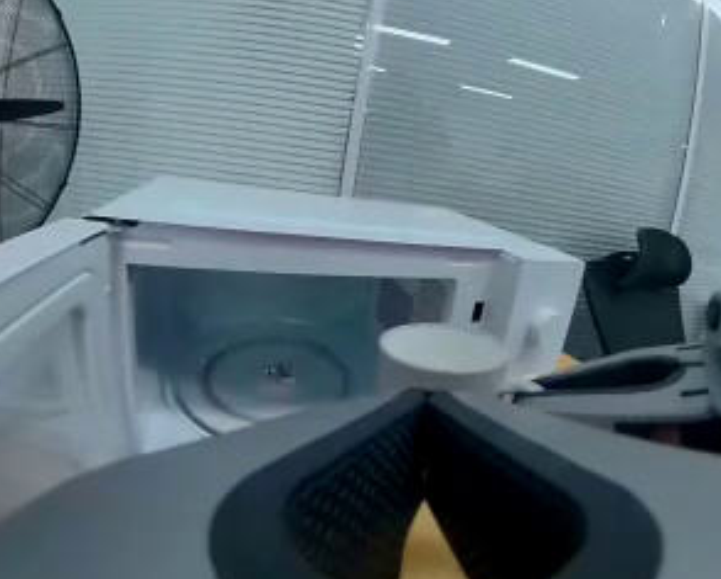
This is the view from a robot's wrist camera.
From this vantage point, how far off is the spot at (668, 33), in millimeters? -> About 752 mm
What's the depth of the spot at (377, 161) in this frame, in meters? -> About 0.900 m
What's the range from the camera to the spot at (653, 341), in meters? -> About 0.888 m
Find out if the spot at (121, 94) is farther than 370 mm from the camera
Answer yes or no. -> Yes
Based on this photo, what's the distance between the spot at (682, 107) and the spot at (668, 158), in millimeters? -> About 191 mm
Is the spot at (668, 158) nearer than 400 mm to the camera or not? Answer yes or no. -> No
